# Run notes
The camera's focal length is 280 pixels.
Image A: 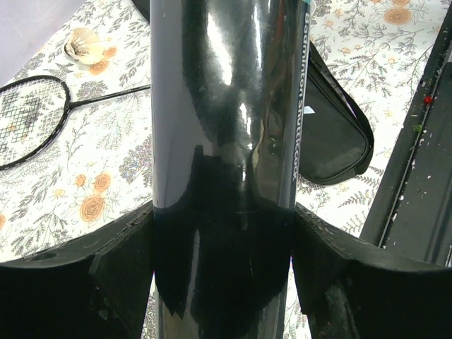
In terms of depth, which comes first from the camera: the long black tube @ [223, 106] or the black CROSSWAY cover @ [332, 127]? Closer: the long black tube
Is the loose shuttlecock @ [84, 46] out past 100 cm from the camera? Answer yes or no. No
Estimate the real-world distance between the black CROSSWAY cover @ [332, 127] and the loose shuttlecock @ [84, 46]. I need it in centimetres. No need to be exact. I'd say 52 cm.
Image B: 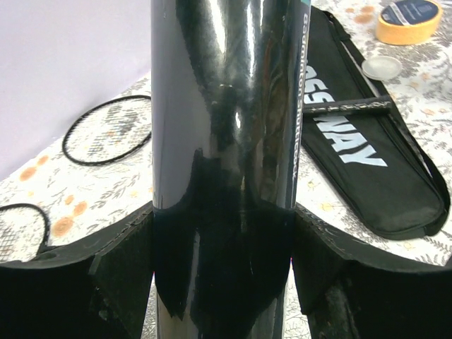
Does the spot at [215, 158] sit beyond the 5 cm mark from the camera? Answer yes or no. Yes
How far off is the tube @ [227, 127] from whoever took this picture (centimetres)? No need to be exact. It's 9 cm away.
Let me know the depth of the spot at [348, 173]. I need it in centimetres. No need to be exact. I'd say 38 cm.
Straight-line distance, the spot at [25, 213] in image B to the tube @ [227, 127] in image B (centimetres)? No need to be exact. Around 58 cm.
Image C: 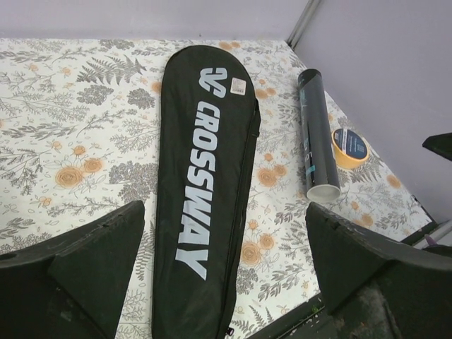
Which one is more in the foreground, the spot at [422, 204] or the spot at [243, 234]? The spot at [243, 234] is in front.
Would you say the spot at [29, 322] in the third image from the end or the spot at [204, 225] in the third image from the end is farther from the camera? the spot at [204, 225] in the third image from the end
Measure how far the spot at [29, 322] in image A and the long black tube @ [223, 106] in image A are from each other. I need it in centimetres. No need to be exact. Approximately 8 cm.
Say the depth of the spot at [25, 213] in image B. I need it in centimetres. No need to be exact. Approximately 52 cm.
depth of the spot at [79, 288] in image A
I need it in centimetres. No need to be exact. Maybe 7 cm.
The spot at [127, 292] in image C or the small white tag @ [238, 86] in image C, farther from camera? The more distant is the small white tag @ [238, 86] in image C.
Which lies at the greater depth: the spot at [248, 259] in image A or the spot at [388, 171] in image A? That would be the spot at [388, 171] in image A.
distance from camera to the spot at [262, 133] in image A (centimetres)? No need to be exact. 10 cm or so.
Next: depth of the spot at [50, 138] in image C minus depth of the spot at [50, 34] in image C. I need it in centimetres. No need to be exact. About -13 cm.
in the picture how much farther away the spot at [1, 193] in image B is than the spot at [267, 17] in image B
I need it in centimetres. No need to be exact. by 48 cm
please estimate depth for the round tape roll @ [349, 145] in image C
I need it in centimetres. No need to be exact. Its depth is about 66 cm.
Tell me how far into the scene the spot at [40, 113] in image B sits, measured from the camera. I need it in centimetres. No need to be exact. Estimated at 59 cm.
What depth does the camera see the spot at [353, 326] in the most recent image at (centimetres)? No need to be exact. The camera is 9 cm from the spot at [353, 326] in the most recent image.
